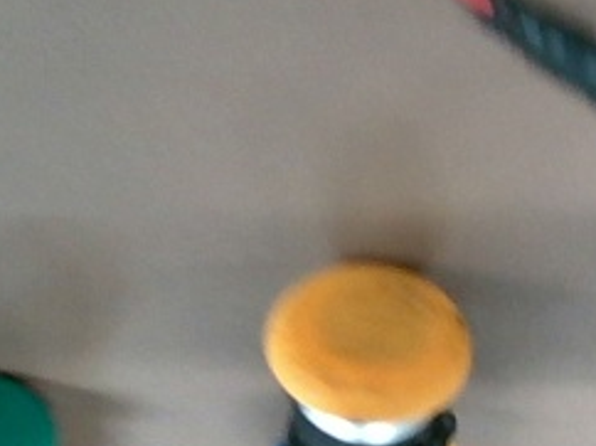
**Question:** Tell me how far into the scene the yellow button @ (363, 343) sits, measured from the camera. Use inches. Number only.
**Answer:** 7.1

**Question:** What width must the gripper clear to close on the yellow button @ (363, 343), in inches? Number only.
**Answer:** 1.5

